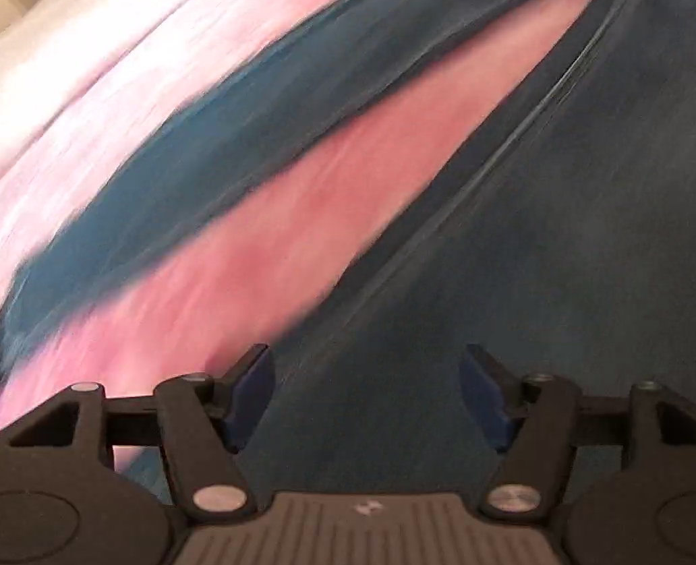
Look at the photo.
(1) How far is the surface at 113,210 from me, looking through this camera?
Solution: 14.8 in
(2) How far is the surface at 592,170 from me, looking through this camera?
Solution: 7.9 in
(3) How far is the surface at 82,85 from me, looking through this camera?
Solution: 23.3 in
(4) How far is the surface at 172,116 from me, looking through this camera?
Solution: 16.4 in
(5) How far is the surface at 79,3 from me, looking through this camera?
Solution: 22.5 in
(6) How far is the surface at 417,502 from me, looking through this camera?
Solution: 2.5 in
